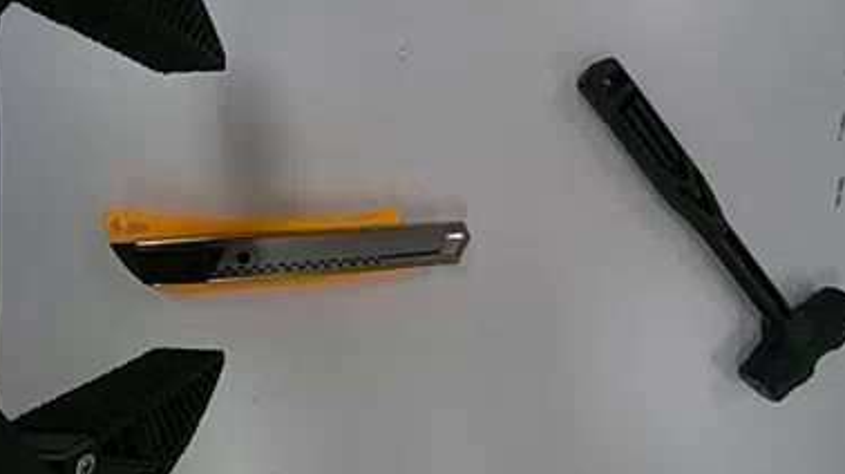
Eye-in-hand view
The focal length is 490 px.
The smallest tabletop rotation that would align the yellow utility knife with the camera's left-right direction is 1 degree.
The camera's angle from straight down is 15 degrees.
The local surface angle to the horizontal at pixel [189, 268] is 3 degrees.
